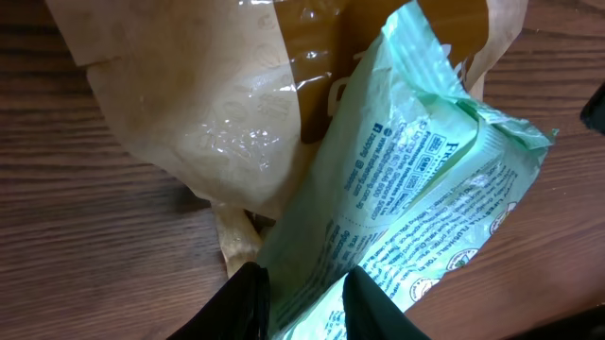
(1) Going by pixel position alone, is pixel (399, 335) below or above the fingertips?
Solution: Below
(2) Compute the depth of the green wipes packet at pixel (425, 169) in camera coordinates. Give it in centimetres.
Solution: Approximately 7 centimeters
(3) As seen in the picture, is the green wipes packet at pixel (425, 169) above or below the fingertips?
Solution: Above
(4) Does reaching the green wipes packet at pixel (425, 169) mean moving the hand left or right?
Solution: Right
